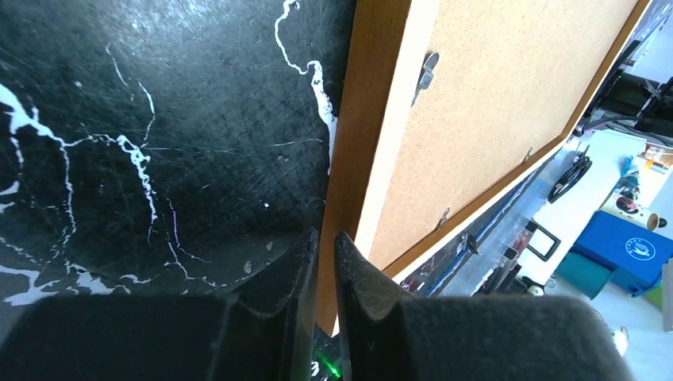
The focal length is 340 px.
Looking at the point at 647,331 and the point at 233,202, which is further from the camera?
the point at 647,331

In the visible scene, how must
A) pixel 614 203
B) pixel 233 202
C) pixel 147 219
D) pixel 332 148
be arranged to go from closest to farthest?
pixel 147 219 < pixel 233 202 < pixel 332 148 < pixel 614 203

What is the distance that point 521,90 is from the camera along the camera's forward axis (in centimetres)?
25.2

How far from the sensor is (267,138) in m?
0.109

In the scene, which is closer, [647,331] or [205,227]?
[205,227]

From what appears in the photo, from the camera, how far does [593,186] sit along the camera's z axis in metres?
2.567

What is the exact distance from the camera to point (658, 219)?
7.926 ft

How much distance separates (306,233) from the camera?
0.438 ft

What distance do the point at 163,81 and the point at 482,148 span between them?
0.231m

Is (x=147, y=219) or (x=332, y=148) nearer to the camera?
(x=147, y=219)

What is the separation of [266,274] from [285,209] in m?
0.044

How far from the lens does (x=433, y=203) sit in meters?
0.235

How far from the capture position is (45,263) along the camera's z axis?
3.15 inches

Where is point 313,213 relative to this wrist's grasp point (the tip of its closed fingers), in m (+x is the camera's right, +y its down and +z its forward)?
(-0.005, -0.009, 0.001)

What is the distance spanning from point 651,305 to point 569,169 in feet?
7.245

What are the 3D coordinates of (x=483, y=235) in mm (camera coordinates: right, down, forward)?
(219, 59, 487)

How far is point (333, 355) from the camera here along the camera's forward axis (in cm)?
28.2

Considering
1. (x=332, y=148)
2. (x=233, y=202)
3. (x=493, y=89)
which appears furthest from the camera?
(x=493, y=89)

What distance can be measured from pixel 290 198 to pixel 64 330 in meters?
0.103

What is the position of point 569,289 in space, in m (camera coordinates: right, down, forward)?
(1.662, 0.663, 2.357)

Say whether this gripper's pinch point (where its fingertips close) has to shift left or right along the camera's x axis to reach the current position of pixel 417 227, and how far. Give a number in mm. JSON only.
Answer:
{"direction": "right", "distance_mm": 62}

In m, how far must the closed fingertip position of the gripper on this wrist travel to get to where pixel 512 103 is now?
0.189

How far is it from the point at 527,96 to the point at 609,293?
2786mm

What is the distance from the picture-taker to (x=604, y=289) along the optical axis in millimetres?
2321

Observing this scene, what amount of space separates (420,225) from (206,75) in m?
0.187

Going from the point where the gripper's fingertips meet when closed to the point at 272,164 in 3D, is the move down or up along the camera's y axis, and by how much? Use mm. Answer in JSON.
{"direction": "up", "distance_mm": 28}

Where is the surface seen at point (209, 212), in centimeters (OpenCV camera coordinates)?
(-3.8, 0.6, 10.8)
